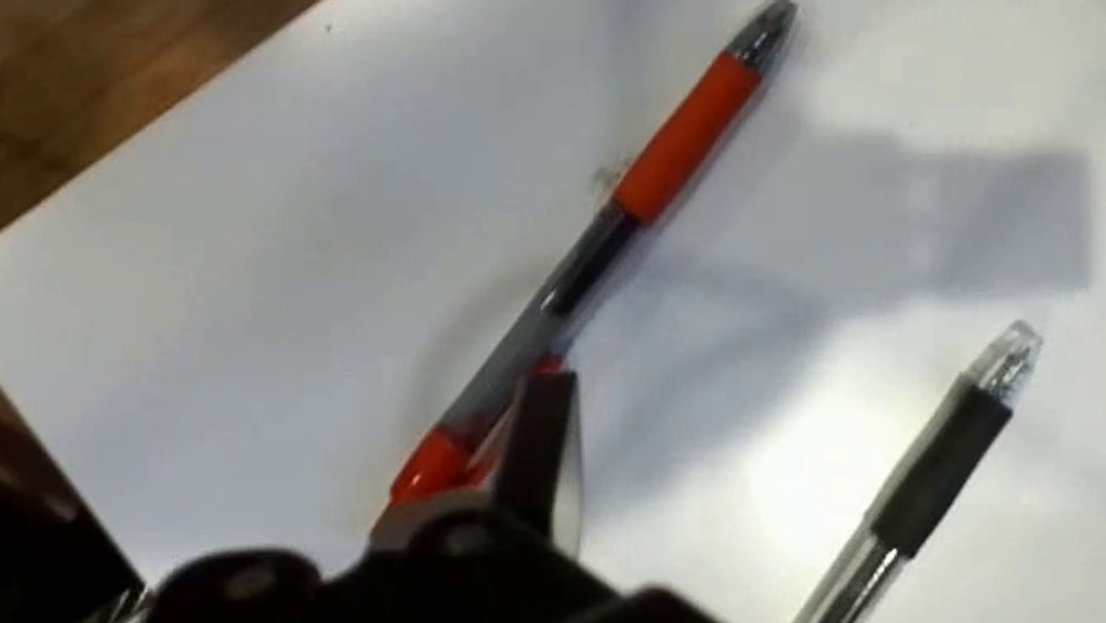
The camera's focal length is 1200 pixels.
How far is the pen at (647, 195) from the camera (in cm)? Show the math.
True size ≈ 13.3 cm
Opposite edges: (416, 501), (793, 3)
Size in pixels = √((793 − 416)² + (501 − 3)²) = 625 px
Distance = focal length × true size / size in pixels = 1200 × 13.3 / 625 = 25.5 cm
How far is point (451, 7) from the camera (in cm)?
26.0
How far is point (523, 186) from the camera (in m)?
0.263
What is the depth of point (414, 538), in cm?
11.6
